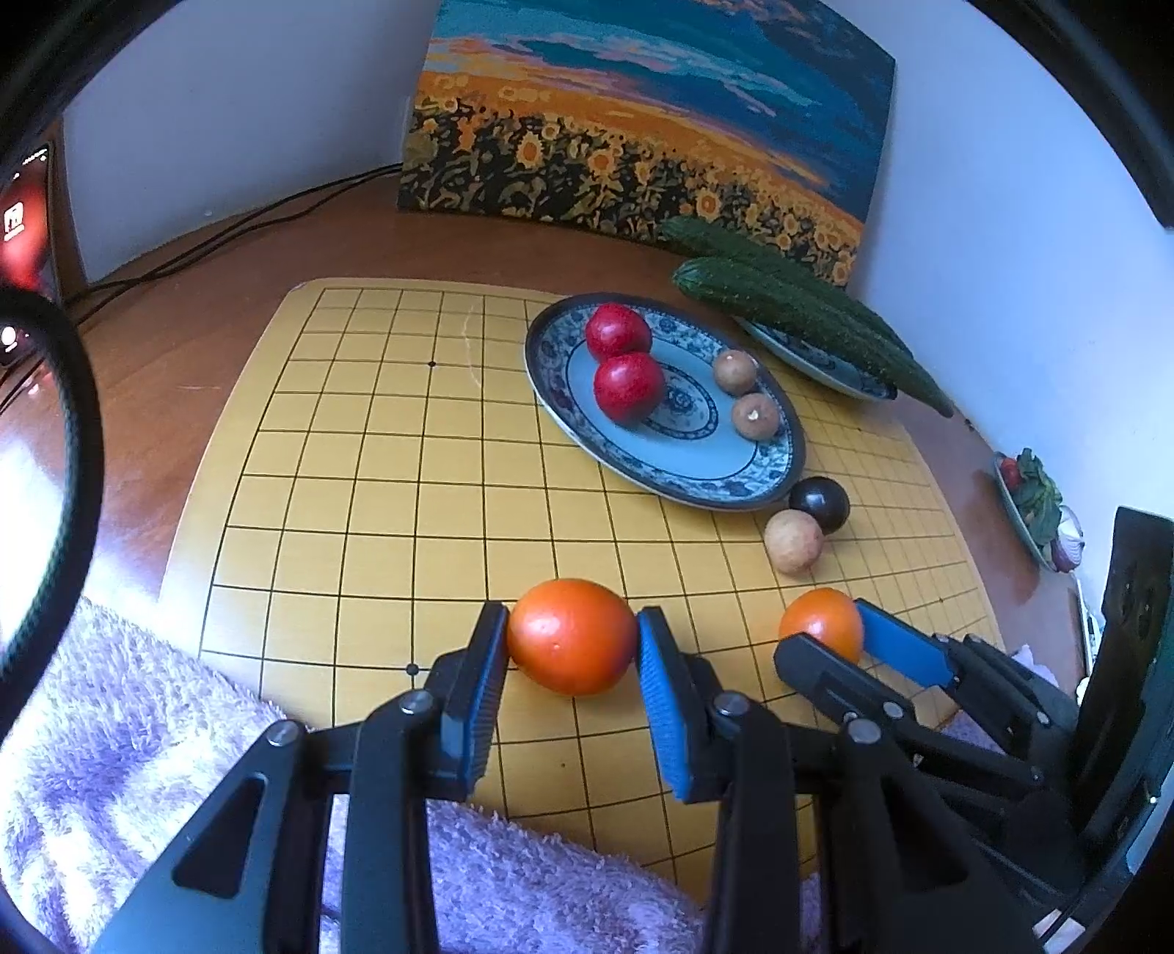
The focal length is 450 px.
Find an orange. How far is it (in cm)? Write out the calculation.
Position in the image: (571, 635)
Opposite edges: (507, 631), (636, 644)
Size in the image = √((636 - 507)² + (644 - 631)²) = 130 px
Actual size ≈ 3.3 cm
Depth = focal length · actual size / size in the image = 450 · 3.3 / 130 = 11.4 cm
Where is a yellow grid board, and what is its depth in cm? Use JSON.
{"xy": [412, 470], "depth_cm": 15.9}
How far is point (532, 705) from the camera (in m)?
0.12
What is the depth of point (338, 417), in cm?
16.3
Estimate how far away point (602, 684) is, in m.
0.11
